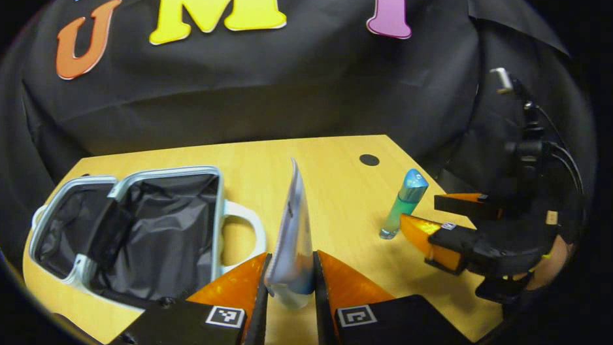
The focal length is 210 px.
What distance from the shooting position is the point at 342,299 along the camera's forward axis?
0.076m

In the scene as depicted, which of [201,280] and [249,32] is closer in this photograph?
[201,280]

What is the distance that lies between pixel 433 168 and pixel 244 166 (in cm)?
74.6

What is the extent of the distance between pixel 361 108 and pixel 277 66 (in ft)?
0.885

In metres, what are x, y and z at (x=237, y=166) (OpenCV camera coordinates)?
(-0.163, -0.016, 0.471)

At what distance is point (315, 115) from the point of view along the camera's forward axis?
1.792 feet

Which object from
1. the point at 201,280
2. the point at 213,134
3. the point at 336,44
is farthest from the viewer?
the point at 213,134

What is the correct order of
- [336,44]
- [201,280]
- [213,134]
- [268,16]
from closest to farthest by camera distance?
1. [201,280]
2. [268,16]
3. [336,44]
4. [213,134]

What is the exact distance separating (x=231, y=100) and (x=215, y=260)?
418 millimetres

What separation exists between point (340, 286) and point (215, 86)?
515 millimetres

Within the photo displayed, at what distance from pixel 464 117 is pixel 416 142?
277 millimetres

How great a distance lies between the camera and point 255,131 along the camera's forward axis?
546mm

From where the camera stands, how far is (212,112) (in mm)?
477

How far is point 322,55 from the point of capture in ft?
1.423

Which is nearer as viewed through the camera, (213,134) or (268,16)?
(268,16)

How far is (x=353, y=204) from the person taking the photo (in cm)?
39.0

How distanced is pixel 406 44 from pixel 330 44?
23.8 cm

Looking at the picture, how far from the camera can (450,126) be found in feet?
2.130

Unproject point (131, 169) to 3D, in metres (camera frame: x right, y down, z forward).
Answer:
(-0.483, -0.004, 0.422)

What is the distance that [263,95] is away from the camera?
1.569 ft

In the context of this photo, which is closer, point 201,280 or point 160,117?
point 201,280

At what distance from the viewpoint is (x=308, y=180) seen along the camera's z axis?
0.443 meters

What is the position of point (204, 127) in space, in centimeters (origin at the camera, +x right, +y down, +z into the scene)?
(-27.4, -13.8, 50.0)
